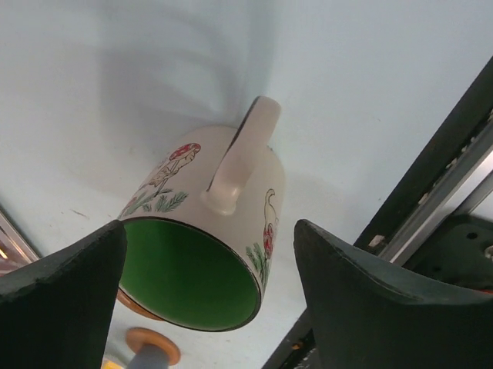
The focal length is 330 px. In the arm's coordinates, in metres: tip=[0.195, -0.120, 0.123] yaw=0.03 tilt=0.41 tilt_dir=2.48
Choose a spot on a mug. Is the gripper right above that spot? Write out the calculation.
Mug: pixel (199, 215)
Where the gripper would land: (223, 194)
Gap right in the image: about -0.010 m
Gap up in the image: about -0.011 m
Image right, in the arm's axes = (cos(yaw), sin(yaw)) = (cos(0.03), sin(0.03)) = (1.000, 0.030)
Image up, in the arm's axes = (-sin(yaw), cos(yaw)) = (-0.030, 1.000)
Move = gap right * image right + gap up * image up = -0.010 * (1.000, 0.030) + (-0.011) * (-0.030, 1.000) = (-0.010, -0.011) m
Target = tip + move = (0.195, -0.120) + (-0.010, -0.011) = (0.185, -0.131) m
Distance to move = sqrt((-0.010)^2 + (-0.011)^2) = 0.015 m
Lined up (within 0.02 m)? 0.015 < 0.02, so yes
